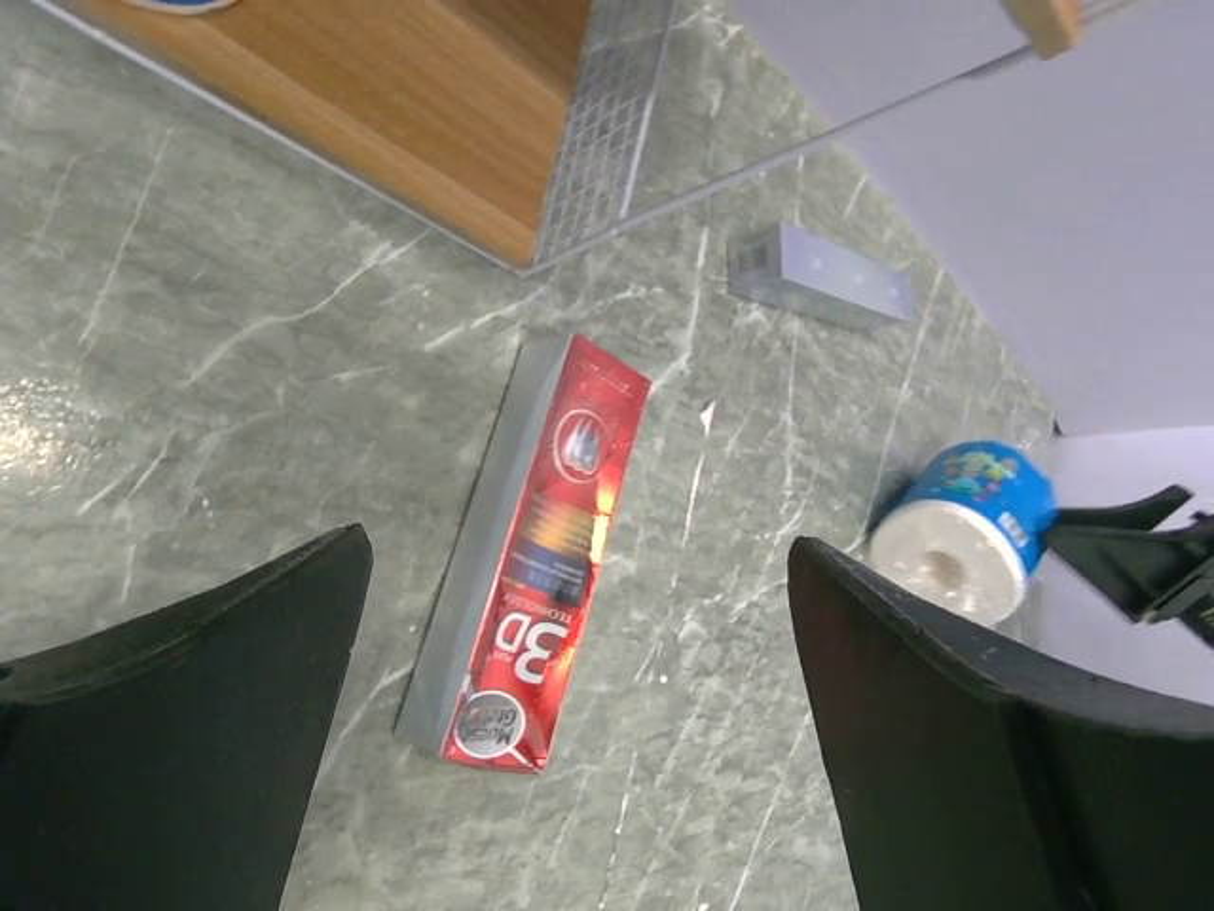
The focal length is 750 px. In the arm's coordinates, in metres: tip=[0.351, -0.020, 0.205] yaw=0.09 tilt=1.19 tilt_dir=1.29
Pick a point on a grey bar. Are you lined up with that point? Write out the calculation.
Grey bar: pixel (820, 276)
Going straight down, the gripper lands at: (261, 560)
Error right in the picture ≈ 0.320 m
Error up in the picture ≈ 0.196 m
Picture right, in the arm's axes = (cos(yaw), sin(yaw)) = (cos(0.09), sin(0.09)) = (0.996, 0.090)
Picture up, in the arm's axes = (-sin(yaw), cos(yaw)) = (-0.090, 0.996)
Move = error right × picture right + error up × picture up = 0.320 × (0.996, 0.090) + 0.196 × (-0.090, 0.996) = (0.301, 0.224) m
New position = tip + move = (0.351, -0.020) + (0.301, 0.224) = (0.652, 0.204) m
Distance to move = √(0.301² + 0.224²) = 0.375 m
Lined up (within 0.02 m)? 0.375 ≥ 0.02, so no
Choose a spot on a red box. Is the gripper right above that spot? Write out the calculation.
Red box: pixel (535, 562)
Going straight down, the gripper lands at: (261, 560)
Error right in the picture ≈ 0.105 m
Error up in the picture ≈ 0.002 m
Picture right, in the arm's axes = (cos(yaw), sin(yaw)) = (cos(0.09), sin(0.09)) = (0.996, 0.090)
Picture up, in the arm's axes = (-sin(yaw), cos(yaw)) = (-0.090, 0.996)
Move = error right × picture right + error up × picture up = 0.105 × (0.996, 0.090) + 0.002 × (-0.090, 0.996) = (0.104, 0.011) m
New position = tip + move = (0.351, -0.020) + (0.104, 0.011) = (0.455, -0.009) m
Distance to move = √(0.104² + 0.011²) = 0.105 m
Lined up (within 0.02 m)? 0.105 ≥ 0.02, so no
